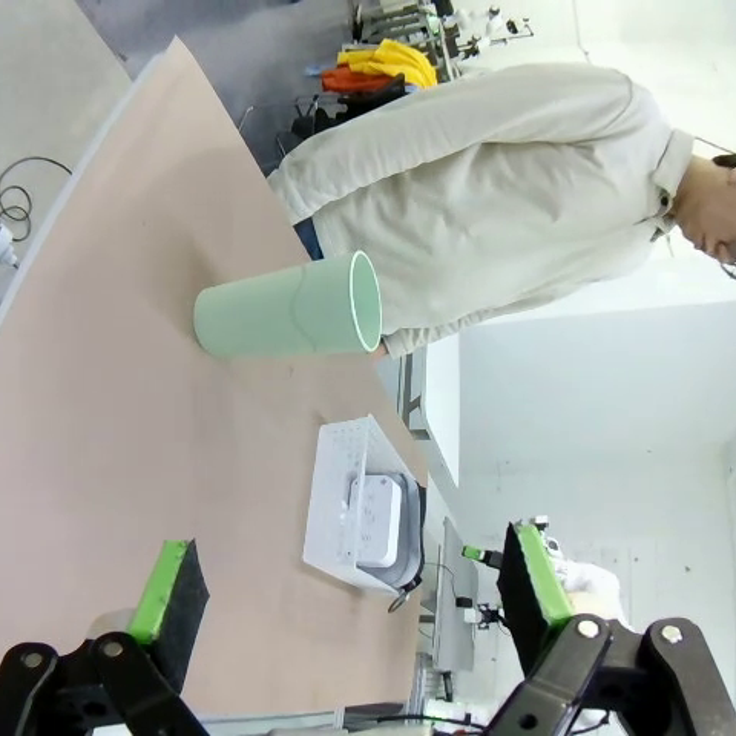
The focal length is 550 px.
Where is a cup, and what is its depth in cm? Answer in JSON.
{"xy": [287, 307], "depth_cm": 45.6}
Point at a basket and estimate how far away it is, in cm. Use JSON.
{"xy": [331, 477], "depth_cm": 72.1}
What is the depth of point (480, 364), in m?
2.77
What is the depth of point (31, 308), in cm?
32.9
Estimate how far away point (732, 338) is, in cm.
204.6
